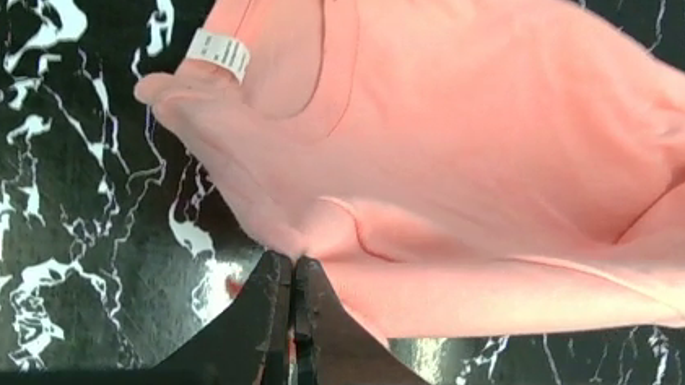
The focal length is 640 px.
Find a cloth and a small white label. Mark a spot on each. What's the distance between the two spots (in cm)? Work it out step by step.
Cloth: pixel (490, 166), depth: about 38.1 cm
Small white label: pixel (223, 51), depth: about 32.1 cm
Difference in the image plane: about 16.3 cm
Depth difference = 38.1 - 32.1 = 6.0 cm
Straight-line distance = sqrt(difference in the image plane^2 + depth difference^2) = sqrt(16.3^2 + 6.0^2) = 17.4 cm
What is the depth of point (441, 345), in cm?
41.0
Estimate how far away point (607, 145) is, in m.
0.403
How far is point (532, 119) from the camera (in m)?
0.394
